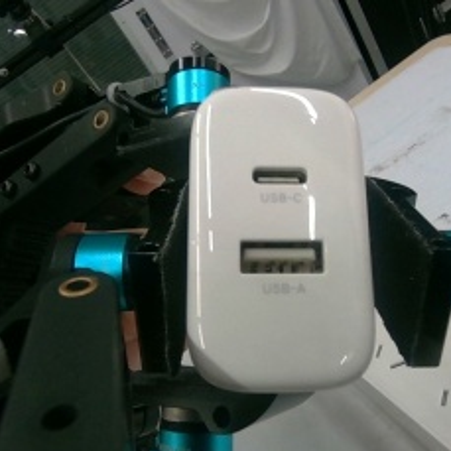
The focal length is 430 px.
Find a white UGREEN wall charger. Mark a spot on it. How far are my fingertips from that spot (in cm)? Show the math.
Where the fingertips would meet: at (277, 260), depth ≈ 11.2 cm
White UGREEN wall charger: at (310, 329), depth ≈ 6.0 cm
Forward = object depth - fingertip depth = 6.0 - 11.2 = -5.2 cm
Right of the fingertips ≈ 0.0 cm
Down from the fingertips ≈ 0.7 cm
Total distance = √(forward² + right² + down²) = √((-5.2)² + 0.0² + 0.7²) = 5.2 cm
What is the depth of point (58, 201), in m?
0.120
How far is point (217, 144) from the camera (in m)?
0.068
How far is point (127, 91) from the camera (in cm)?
11.2
